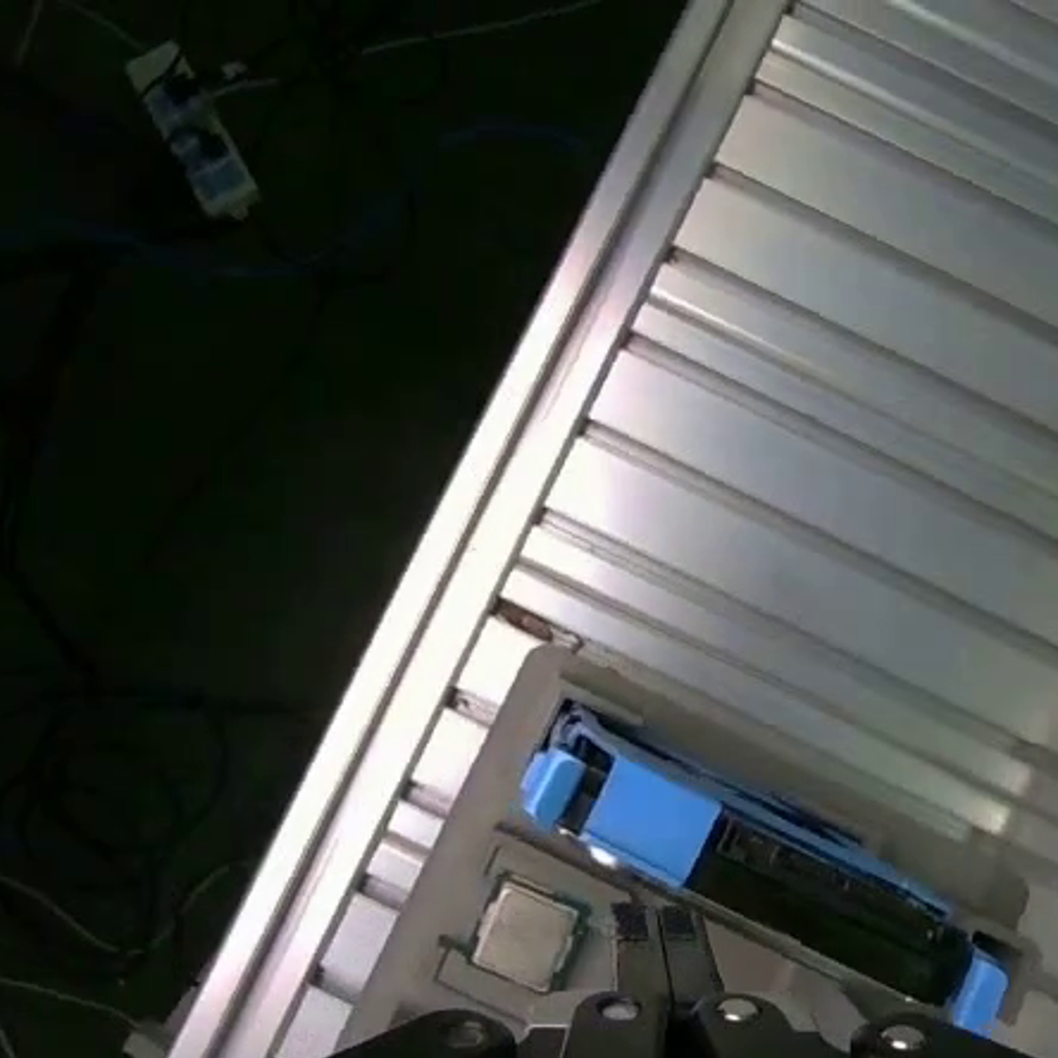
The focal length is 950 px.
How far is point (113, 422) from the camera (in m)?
1.175
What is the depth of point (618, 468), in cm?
37.4
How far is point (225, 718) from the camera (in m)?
1.169
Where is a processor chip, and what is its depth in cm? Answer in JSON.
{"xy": [530, 930], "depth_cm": 34.4}
